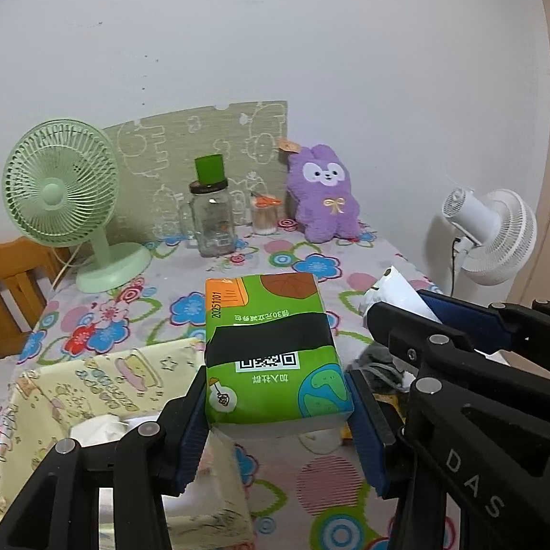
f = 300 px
[request] If a curtain were drawn across the photo starting from the left edge, would the green fan be hidden before the centre is?
[reply] yes
[request] Between the claim that the purple plush is further left than the green fan and the claim that the green fan is further left than the purple plush, which is correct, the first claim or the second claim?
[reply] the second claim
[request] Which would be easier to squeeze onto a nearly full shelf, the green tissue pack or the purple plush?
[reply] the green tissue pack
[request] If the rule is 'grab the purple plush unless it is farther from the camera than the green fan', should the purple plush be grabbed?
[reply] no
[request] Photographed from the same distance, which would take up more pixels in the image, the green tissue pack or the purple plush?
[reply] the purple plush
[request] Which wording, closer to or farther from, turns 'the purple plush is ___ the lens than the green tissue pack' into an incorrect statement?
[reply] closer to
